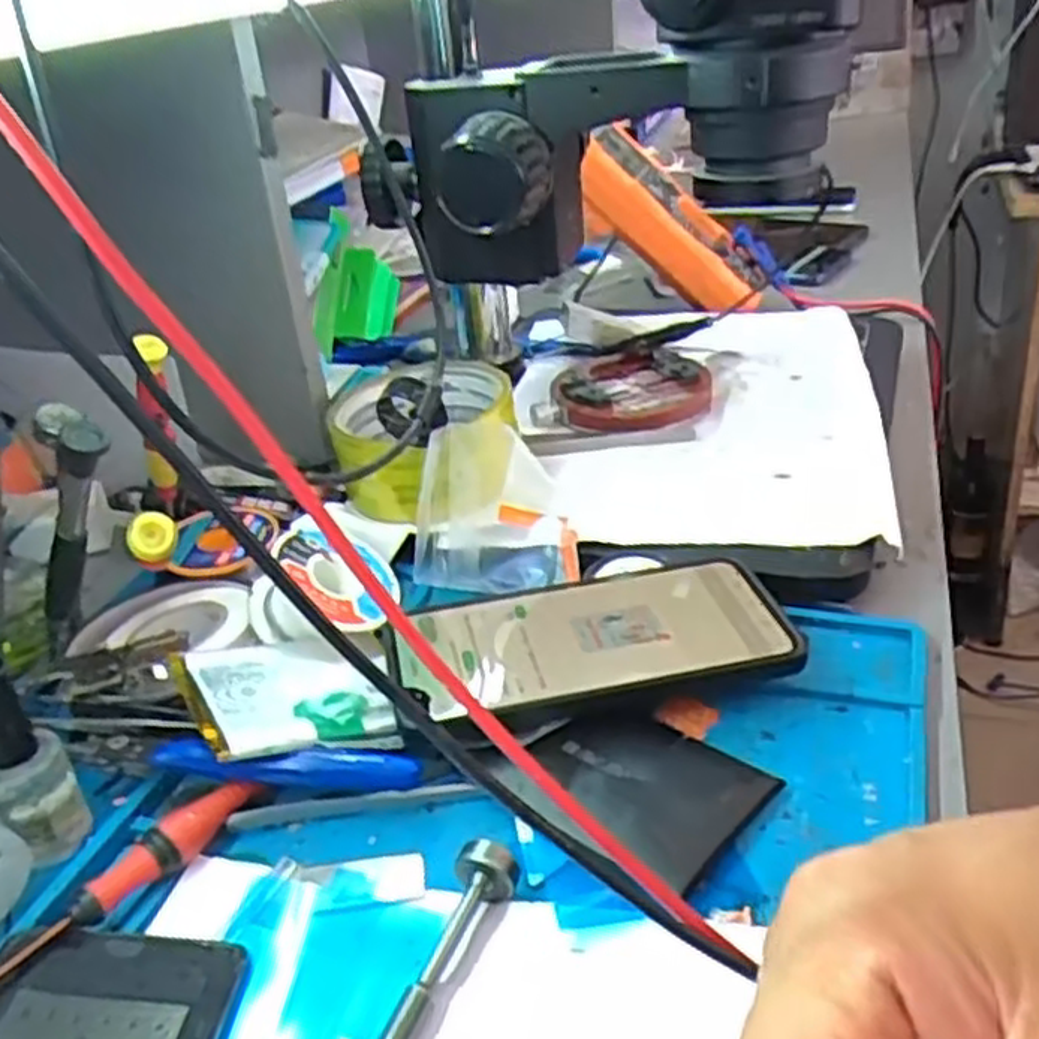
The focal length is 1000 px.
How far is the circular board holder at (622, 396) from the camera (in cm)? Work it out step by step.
Opposite edges: (553, 403), (712, 380)
Physical size parallel to the image plane ≈ 9.2 cm
Size in the image = √((712 − 553)² + (403 − 380)²) = 161 px
Depth = focal length × physical size / size in the image = 1000 × 9.2 / 161 = 57.1 cm
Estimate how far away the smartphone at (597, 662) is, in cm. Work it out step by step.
Opposite edges: (401, 684), (782, 612)
Physical size parallel to the image plane ≈ 14.8 cm
Size in the image = √((782 − 401)² + (684 − 612)²) = 388 px
Depth = focal length × physical size / size in the image = 1000 × 14.8 / 388 = 38.1 cm
